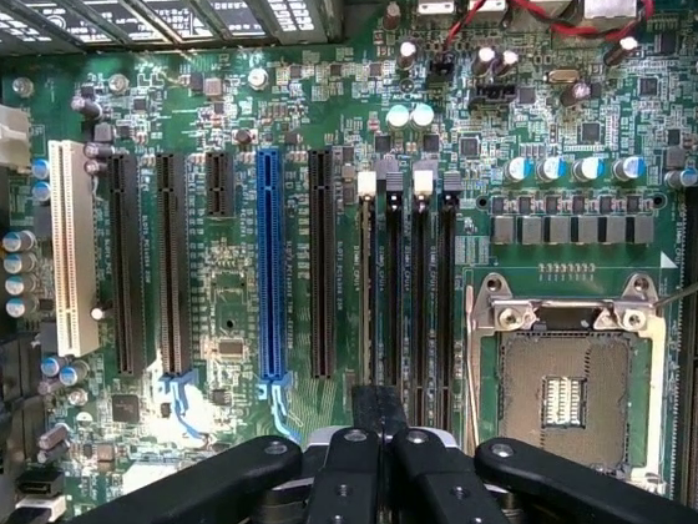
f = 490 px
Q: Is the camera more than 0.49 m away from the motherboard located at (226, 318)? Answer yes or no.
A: no
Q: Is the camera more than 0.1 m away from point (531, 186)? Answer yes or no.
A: yes
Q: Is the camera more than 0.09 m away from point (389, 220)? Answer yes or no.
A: yes
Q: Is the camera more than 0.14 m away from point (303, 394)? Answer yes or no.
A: yes
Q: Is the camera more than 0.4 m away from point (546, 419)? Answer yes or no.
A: no
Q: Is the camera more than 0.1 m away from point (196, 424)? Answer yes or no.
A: yes
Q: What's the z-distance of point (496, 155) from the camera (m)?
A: 0.190 m
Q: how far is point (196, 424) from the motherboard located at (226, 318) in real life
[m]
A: 0.048 m
